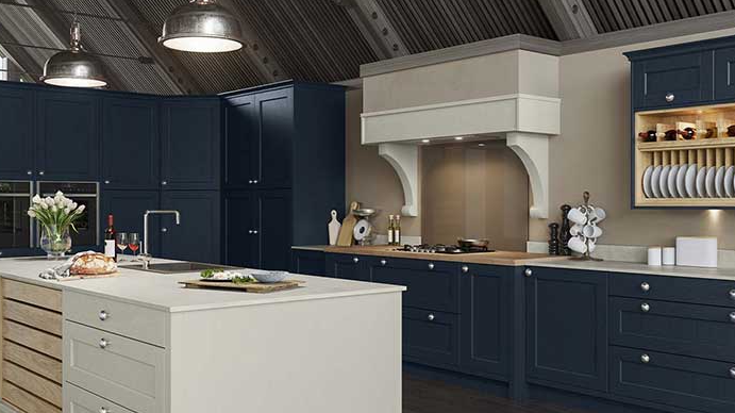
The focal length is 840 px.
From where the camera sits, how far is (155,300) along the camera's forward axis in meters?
3.33

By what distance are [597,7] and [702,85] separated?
1.19m

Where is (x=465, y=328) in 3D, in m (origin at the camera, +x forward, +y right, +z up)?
(5.91, 0.68, -0.85)

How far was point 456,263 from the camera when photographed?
5975 millimetres

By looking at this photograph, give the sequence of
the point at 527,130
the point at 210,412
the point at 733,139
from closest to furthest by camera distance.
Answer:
the point at 210,412 → the point at 733,139 → the point at 527,130

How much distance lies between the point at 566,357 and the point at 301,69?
4.26 metres

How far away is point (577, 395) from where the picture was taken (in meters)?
5.35

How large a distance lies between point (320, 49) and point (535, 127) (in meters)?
2.81

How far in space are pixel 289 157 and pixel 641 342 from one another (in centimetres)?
361

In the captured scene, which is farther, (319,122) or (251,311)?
(319,122)

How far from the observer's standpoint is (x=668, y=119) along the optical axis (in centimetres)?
536

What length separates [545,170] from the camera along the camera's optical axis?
6.12m

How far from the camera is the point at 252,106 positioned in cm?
798

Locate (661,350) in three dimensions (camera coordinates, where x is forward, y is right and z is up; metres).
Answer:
(4.87, 1.67, -0.82)

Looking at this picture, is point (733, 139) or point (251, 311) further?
point (733, 139)

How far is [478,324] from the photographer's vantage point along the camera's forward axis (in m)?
5.83

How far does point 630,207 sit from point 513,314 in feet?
3.40

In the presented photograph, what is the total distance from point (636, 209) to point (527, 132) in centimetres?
92

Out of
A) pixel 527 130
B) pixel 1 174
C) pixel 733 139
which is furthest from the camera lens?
pixel 1 174

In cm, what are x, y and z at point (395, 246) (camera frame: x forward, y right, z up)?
(719, 23, -34)

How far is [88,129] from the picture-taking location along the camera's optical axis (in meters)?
7.85

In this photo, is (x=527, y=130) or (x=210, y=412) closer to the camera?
(x=210, y=412)

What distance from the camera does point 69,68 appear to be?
472cm
